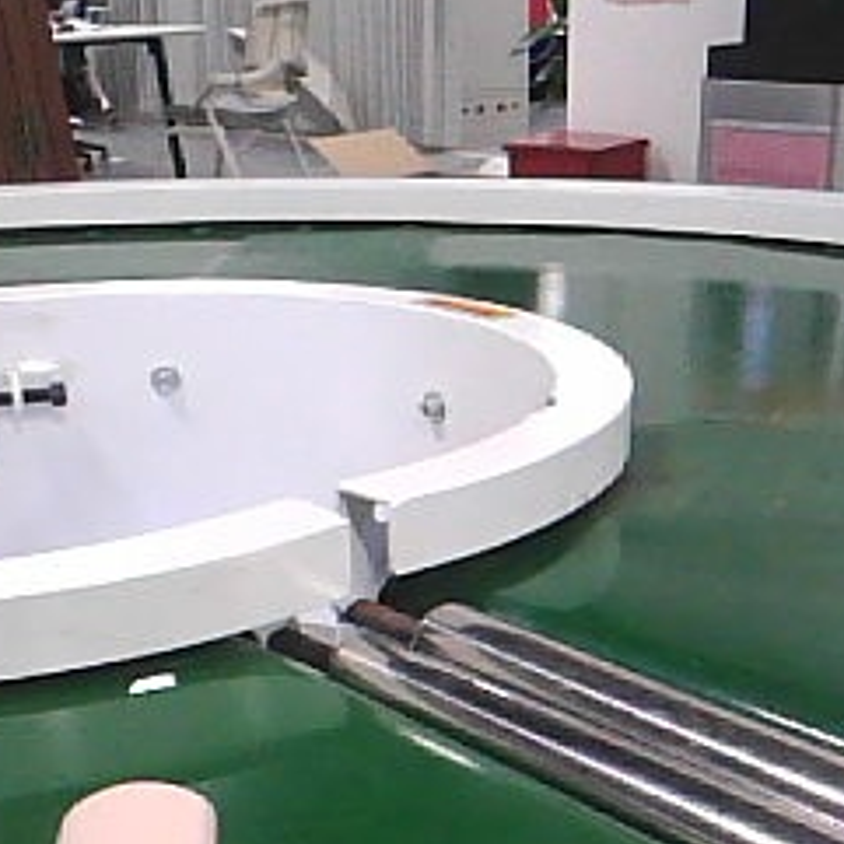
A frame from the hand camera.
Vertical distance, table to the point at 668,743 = 0.0 cm
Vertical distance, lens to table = 25.1 cm
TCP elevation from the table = 17.8 cm
